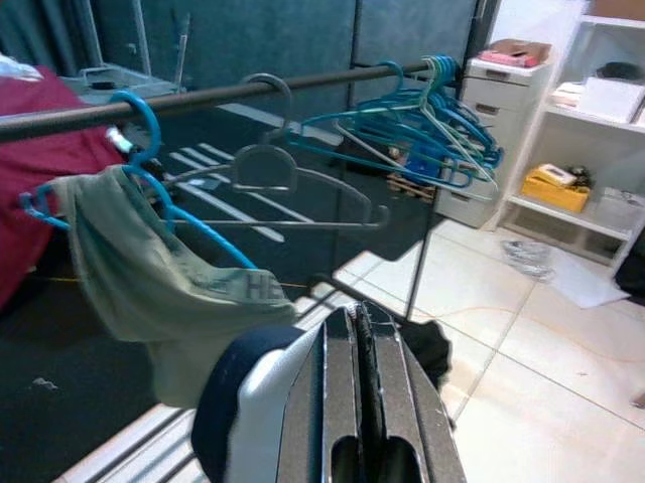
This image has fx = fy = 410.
1. Distance to the surface at (x=523, y=260) exceeds distance to the surface at (x=370, y=401) by how much, in metres? Leave out the unit.
1.77
2. Please tell me the depth of the surface at (x=573, y=389) as seen from the camera. Report lengths in metres. Leave out the unit.
1.28
3. Checking: how far is the surface at (x=550, y=388) from my camera right now, in metres? Leave out the unit.
1.27
4. Could you estimate how far the surface at (x=591, y=406) is from the camera, in metres? Leave out the unit.
1.24
5. The surface at (x=550, y=388) from the surface at (x=573, y=389), distance, in metres? Leave out the unit.
0.08
6. What's the z-distance of the surface at (x=532, y=266) from the camera, in metres? Leave out the unit.
1.81
7. Find the depth of the surface at (x=478, y=352). Report lengths in metres. Leave out the unit.
1.37
